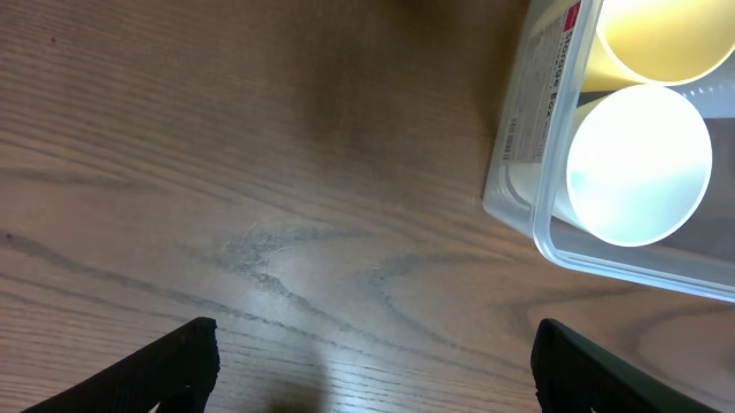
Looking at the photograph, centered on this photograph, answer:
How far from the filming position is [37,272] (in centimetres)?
24.2

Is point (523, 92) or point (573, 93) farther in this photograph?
point (523, 92)

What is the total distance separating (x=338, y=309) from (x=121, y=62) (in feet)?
0.70

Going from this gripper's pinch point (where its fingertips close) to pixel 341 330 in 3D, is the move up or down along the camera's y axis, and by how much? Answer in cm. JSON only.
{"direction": "down", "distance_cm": 5.2}

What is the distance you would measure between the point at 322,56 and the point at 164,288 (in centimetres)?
18.7

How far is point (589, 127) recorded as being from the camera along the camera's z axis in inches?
6.84

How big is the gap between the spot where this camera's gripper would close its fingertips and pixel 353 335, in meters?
0.18

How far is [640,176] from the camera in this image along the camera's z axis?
18.7 cm

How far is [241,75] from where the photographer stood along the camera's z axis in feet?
0.78

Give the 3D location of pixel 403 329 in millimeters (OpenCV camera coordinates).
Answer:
(24, 87, 273)

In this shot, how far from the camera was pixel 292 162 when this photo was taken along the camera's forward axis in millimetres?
249

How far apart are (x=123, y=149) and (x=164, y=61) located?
0.203 ft

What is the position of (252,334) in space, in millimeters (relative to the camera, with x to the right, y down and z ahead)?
(-83, 87, 262)

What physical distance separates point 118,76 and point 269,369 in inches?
8.59

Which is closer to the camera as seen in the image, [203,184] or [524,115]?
[524,115]

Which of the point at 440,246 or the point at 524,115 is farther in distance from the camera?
the point at 440,246

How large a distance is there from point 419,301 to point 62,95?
0.878 feet

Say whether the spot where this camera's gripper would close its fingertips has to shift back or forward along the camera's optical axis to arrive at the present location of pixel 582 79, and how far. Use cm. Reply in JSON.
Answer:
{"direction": "forward", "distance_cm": 5.6}

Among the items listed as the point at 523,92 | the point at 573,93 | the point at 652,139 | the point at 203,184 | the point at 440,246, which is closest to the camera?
the point at 573,93

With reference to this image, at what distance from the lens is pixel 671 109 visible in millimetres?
175

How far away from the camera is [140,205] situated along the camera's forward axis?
0.24 meters

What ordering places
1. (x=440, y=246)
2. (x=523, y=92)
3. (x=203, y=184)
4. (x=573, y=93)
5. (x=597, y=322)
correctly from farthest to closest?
(x=597, y=322) > (x=440, y=246) > (x=203, y=184) > (x=523, y=92) > (x=573, y=93)

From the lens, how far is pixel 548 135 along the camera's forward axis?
15.9 centimetres

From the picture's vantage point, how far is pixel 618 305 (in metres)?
0.29

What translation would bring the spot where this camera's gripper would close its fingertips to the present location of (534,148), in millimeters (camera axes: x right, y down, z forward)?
(77, -63, 79)

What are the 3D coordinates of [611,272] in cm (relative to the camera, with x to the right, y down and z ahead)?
(11.2, 2.9, 17.3)

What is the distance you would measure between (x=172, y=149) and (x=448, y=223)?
0.625ft
